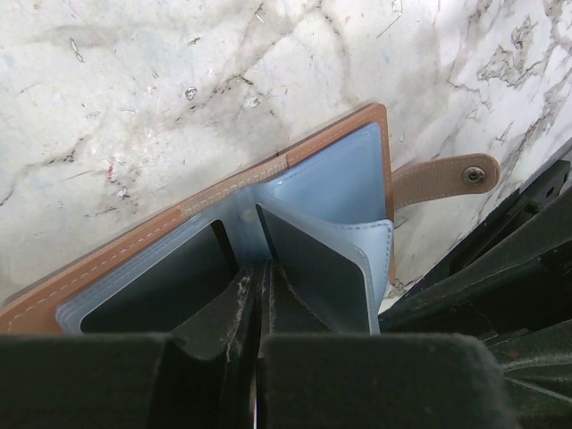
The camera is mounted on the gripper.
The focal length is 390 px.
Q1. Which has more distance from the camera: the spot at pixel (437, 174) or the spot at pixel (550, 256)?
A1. The spot at pixel (437, 174)

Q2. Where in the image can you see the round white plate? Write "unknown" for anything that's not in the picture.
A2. unknown

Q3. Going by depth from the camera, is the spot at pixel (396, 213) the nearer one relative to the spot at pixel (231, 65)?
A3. No

